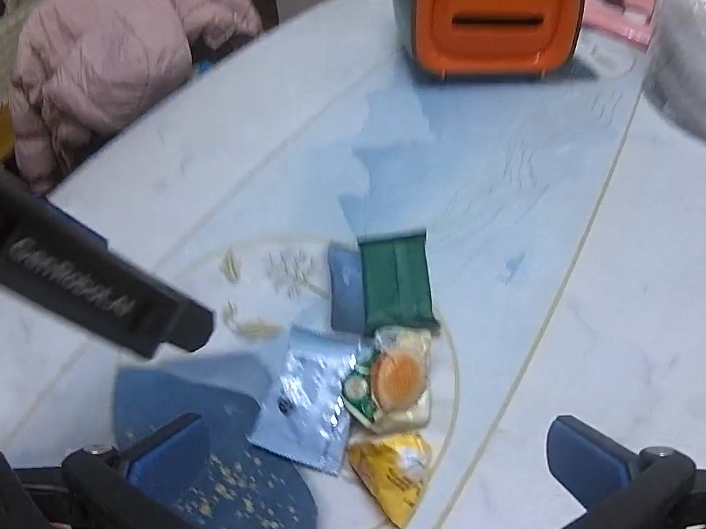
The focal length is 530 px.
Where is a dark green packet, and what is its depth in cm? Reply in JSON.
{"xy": [396, 273], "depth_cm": 37.9}
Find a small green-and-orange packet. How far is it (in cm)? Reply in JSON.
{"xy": [396, 378], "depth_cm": 31.0}
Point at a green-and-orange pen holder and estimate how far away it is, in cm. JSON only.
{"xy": [491, 12], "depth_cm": 46.7}
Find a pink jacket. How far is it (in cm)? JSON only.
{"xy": [124, 36], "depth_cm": 81.8}
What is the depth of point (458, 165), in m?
0.464
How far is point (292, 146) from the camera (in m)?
0.484
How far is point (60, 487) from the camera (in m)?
0.076
